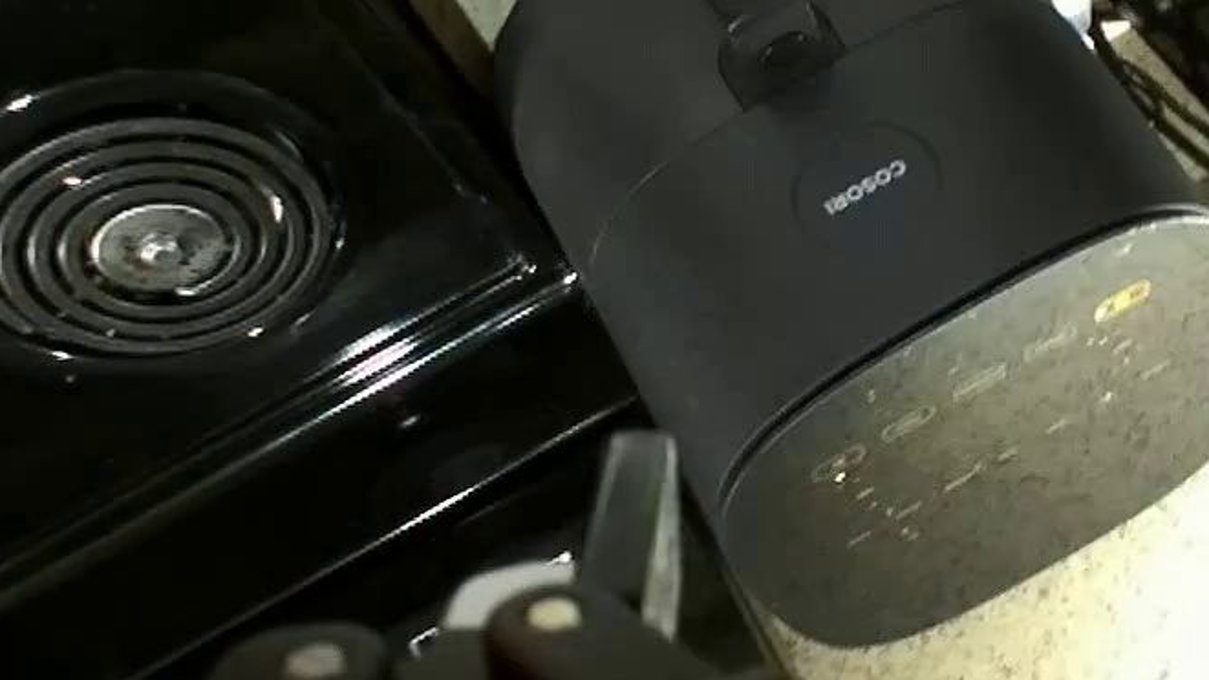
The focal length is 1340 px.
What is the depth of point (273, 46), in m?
0.526
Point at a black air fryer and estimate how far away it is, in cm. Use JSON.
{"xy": [920, 280], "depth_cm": 47.1}
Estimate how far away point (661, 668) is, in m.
0.108
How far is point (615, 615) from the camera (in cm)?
11.7
